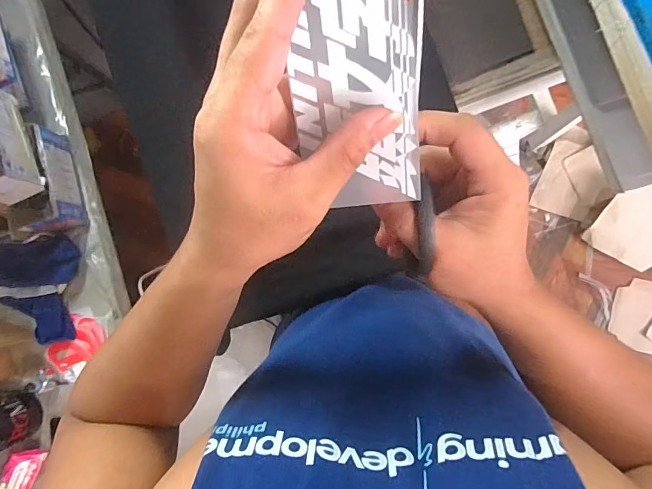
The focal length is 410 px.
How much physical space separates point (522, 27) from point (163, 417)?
0.67m

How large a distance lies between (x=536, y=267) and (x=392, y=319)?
1164 mm

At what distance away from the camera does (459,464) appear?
0.22m

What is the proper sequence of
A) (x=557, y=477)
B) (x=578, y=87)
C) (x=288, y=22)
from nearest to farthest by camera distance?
(x=288, y=22) → (x=557, y=477) → (x=578, y=87)

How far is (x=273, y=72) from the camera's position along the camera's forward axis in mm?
174

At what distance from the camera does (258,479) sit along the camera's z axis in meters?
0.21

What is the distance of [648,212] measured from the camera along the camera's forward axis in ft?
4.32

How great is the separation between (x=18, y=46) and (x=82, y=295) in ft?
1.54

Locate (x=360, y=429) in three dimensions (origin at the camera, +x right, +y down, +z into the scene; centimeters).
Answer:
(2.1, 11.4, 25.0)

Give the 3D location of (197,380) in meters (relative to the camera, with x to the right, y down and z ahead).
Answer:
(-0.104, 0.110, 0.322)

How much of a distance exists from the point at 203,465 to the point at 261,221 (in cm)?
14.4

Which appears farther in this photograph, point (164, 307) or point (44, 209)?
point (44, 209)

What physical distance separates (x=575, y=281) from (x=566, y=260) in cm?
7.5

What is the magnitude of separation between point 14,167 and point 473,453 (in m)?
0.67

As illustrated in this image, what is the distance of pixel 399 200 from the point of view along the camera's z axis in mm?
220

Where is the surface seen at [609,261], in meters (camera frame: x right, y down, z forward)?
(0.892, 0.057, 1.343)

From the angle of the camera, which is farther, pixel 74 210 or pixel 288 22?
pixel 74 210

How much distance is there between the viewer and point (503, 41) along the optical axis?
0.61 meters

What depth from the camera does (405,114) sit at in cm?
20.3

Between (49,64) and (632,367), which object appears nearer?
(632,367)

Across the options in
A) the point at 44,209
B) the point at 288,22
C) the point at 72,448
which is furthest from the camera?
the point at 44,209

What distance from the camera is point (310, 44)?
18.9cm

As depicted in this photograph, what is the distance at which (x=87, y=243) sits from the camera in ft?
2.28
